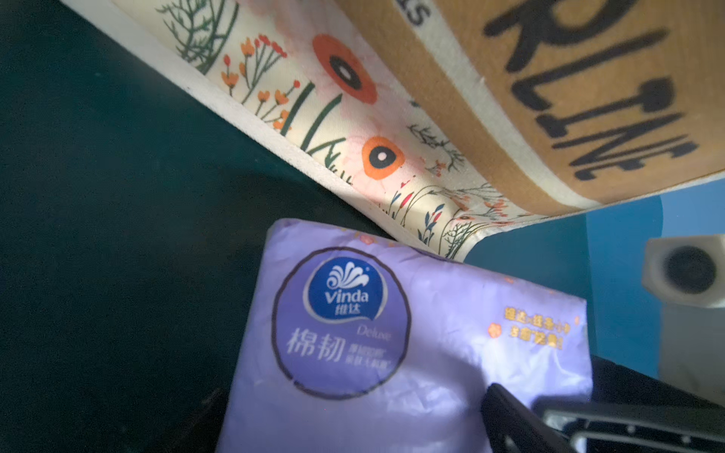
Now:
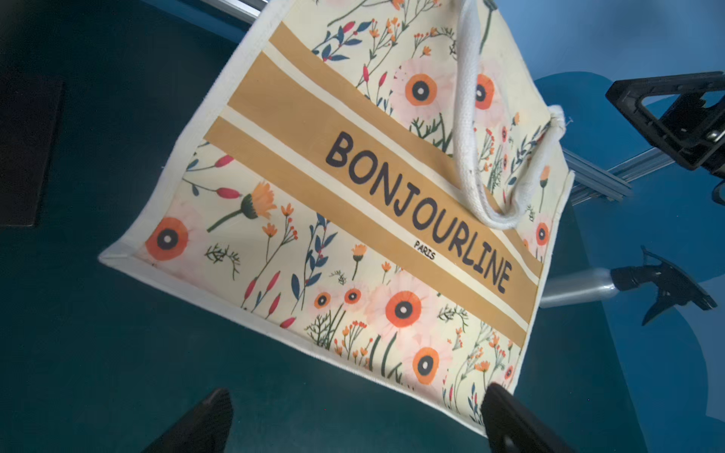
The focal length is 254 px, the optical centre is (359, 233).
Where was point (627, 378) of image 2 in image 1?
[591, 236]
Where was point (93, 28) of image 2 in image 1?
out of view
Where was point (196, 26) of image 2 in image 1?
out of view
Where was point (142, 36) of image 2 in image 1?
out of view
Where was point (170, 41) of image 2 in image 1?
out of view
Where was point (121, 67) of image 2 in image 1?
out of view
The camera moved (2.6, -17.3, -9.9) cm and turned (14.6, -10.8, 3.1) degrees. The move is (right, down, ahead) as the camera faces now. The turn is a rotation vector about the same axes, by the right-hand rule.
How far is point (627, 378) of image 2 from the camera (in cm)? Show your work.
Match in image 1: (591, 236)
Lens distortion: small, but non-square pixels can throw off triangulation
Depth ≈ 49.9 cm
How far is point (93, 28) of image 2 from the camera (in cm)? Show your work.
Match in image 1: out of view, so can't triangulate
Depth ≈ 25.7 cm
